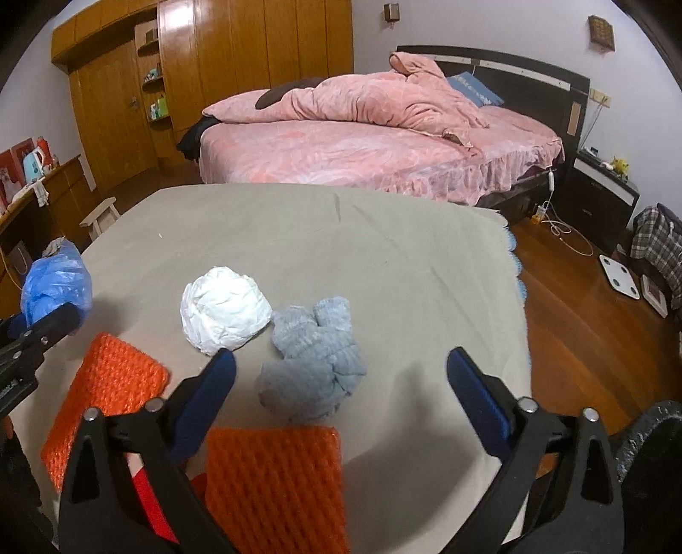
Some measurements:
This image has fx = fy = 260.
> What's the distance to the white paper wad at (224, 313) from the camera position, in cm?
14.2 cm
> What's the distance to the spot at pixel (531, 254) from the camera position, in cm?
98.1 cm
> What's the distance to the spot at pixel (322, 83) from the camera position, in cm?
87.7 cm
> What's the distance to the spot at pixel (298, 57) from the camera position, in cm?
218.7 cm
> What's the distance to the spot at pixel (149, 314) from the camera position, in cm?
17.8 cm
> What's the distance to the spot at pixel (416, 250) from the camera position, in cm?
22.1 cm
